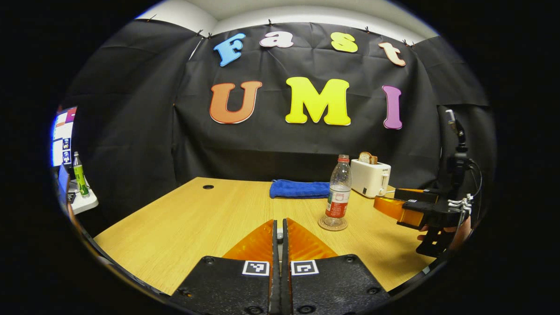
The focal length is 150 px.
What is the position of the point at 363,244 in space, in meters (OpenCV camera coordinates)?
(0.200, 0.235, 0.259)

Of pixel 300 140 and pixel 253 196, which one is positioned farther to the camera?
pixel 300 140

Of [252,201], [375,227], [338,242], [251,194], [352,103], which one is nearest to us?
[338,242]

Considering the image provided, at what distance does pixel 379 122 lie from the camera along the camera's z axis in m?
0.68

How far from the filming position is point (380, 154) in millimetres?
699

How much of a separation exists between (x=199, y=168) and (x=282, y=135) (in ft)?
1.81

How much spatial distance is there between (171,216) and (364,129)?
940 millimetres

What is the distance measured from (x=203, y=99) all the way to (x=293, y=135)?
0.61 meters

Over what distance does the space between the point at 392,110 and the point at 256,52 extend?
95.0 centimetres

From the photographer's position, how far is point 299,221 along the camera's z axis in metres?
0.40

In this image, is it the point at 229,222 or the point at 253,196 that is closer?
the point at 229,222

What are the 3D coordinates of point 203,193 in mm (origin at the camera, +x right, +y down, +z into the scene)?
(-324, 171, 556)

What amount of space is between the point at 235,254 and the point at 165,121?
97.7 cm

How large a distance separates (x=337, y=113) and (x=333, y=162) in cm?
29.3

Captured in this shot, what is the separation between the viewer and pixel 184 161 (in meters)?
0.82

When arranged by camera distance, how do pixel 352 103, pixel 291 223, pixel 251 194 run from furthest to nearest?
pixel 352 103 > pixel 251 194 > pixel 291 223

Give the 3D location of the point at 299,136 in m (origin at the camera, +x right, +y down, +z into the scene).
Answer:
(0.099, -0.119, 0.747)

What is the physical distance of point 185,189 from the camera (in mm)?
566

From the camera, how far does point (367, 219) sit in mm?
374

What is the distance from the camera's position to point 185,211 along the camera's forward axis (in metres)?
0.38

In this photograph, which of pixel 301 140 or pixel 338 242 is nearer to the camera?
pixel 338 242

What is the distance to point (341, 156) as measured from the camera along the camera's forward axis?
35.5 cm

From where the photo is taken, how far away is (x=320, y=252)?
8.1cm
